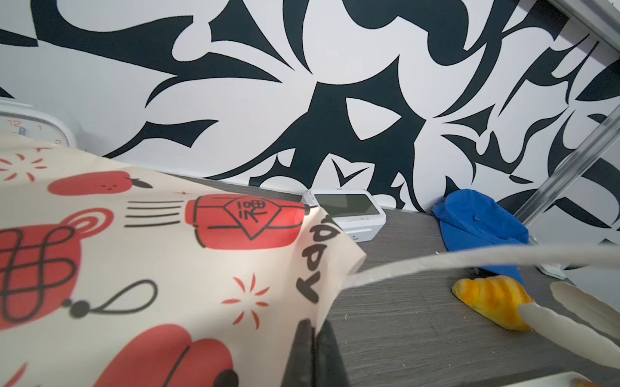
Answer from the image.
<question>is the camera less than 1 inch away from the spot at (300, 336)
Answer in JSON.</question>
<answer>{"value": false}</answer>
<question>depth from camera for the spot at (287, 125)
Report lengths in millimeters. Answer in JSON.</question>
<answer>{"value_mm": 417}</answer>
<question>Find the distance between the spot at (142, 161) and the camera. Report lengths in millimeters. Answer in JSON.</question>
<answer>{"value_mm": 390}</answer>
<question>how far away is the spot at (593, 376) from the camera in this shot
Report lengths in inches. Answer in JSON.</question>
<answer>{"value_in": 14.4}</answer>
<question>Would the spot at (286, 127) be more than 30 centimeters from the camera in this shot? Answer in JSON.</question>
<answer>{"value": true}</answer>
